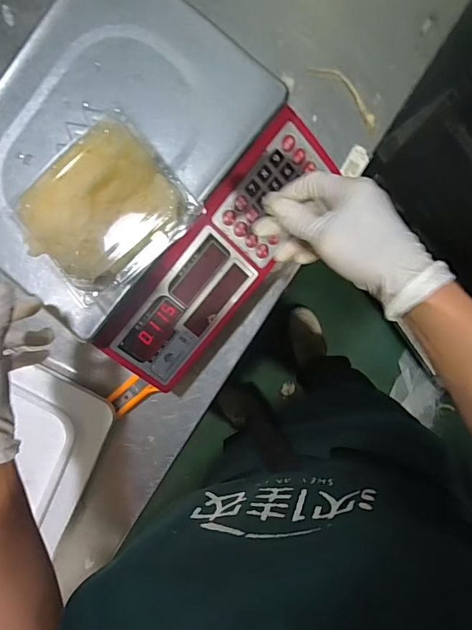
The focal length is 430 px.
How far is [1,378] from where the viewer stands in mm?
308

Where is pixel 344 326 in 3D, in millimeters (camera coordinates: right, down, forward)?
(311, 45, 1301)

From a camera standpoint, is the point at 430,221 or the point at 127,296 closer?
the point at 127,296

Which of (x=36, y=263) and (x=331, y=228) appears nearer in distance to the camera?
(x=331, y=228)

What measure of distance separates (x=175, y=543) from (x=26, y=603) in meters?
0.138

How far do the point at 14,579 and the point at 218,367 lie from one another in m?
0.300

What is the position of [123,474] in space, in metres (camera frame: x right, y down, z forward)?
(-0.143, 0.202, 0.511)

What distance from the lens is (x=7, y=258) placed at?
1.347ft

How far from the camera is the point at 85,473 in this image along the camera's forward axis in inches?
18.77

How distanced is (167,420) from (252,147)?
1.024ft

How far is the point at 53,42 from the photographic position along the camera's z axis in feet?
1.374

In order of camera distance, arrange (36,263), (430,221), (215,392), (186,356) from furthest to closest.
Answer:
(430,221)
(215,392)
(186,356)
(36,263)

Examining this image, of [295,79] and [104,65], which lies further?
[295,79]

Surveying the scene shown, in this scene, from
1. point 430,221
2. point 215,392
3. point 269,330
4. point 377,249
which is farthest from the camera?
point 269,330

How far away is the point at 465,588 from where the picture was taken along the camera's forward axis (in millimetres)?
206

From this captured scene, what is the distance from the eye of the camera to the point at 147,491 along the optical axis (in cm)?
50.8

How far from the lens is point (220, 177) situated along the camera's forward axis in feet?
1.357

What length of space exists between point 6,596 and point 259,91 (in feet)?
1.552

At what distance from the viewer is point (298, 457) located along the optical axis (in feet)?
1.456

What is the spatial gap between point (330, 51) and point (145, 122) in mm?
248

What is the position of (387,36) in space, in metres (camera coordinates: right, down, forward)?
(0.161, -0.297, 0.534)

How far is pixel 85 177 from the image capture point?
0.351 m

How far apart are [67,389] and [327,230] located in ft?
1.098
